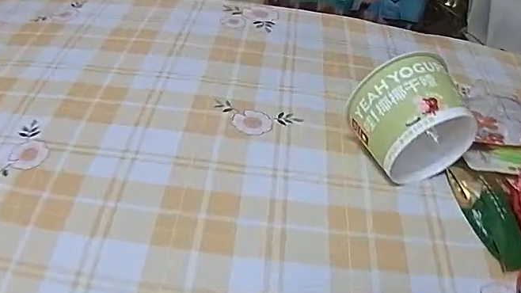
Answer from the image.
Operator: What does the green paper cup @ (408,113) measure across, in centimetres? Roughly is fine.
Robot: 7 centimetres.
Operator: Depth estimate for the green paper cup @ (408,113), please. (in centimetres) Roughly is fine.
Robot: 30 centimetres.
